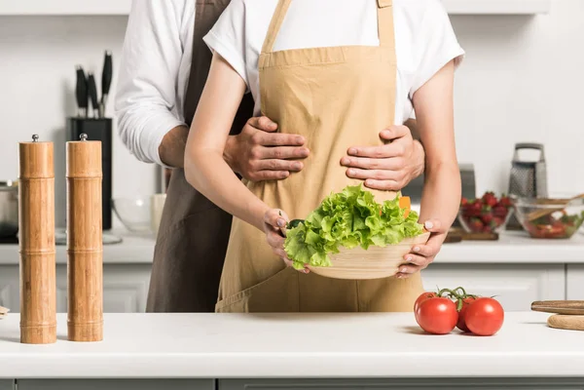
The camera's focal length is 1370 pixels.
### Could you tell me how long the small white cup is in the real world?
~0.11 meters

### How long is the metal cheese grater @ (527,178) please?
~0.25 meters

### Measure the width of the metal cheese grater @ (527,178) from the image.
~0.10 meters

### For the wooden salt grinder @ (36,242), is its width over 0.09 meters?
No

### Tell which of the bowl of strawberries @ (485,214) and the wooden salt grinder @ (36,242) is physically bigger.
The wooden salt grinder

